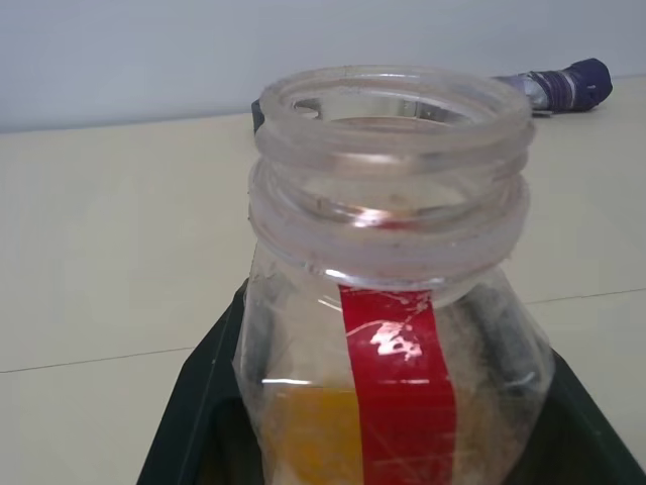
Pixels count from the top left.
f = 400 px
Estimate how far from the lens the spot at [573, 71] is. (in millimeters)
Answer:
Approximately 460 mm.
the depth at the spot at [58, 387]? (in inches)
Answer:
8.1 in, roughly.
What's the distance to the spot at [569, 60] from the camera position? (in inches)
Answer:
It's 21.5 in away.
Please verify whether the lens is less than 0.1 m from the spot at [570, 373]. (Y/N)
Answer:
Y
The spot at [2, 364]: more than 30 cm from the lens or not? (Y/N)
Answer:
N
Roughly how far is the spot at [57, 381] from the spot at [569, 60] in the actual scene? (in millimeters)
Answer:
Estimated: 672 mm.
